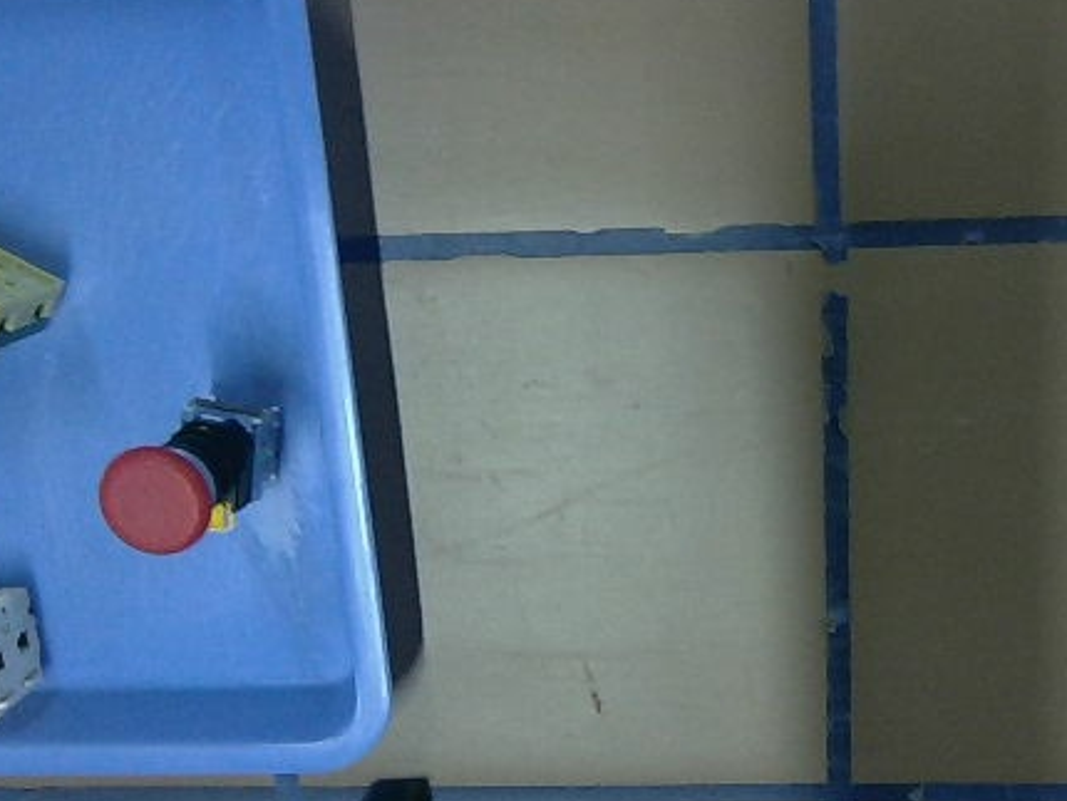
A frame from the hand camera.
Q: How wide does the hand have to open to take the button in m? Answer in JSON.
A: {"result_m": 0.039}
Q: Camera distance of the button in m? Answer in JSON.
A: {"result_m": 0.387}
